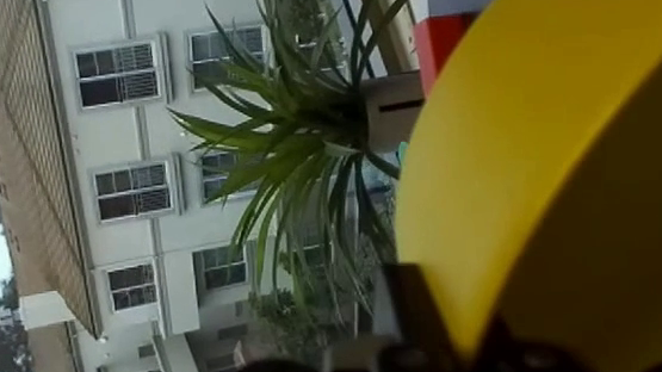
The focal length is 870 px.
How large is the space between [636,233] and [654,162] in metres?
0.022

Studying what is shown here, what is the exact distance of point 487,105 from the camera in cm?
14.9

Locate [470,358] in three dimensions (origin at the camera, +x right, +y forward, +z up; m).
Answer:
(0.021, 0.132, -0.026)

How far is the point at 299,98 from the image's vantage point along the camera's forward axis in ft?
3.384

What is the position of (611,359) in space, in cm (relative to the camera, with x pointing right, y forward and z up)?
(7.6, 24.1, -4.7)

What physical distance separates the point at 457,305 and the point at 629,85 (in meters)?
0.043

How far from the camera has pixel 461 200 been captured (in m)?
0.147

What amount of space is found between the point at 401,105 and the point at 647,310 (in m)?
0.844

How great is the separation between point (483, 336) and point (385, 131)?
93.3 centimetres

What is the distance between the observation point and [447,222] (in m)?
0.151

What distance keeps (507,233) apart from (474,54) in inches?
1.90

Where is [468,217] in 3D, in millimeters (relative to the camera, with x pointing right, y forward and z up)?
(22, 142, -5)

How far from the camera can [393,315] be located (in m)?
0.147

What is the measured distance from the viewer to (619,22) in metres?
0.126

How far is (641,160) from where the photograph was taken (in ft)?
0.717

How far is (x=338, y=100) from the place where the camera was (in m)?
1.059

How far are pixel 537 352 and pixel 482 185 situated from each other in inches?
1.07

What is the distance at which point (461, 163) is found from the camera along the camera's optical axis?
0.497 ft
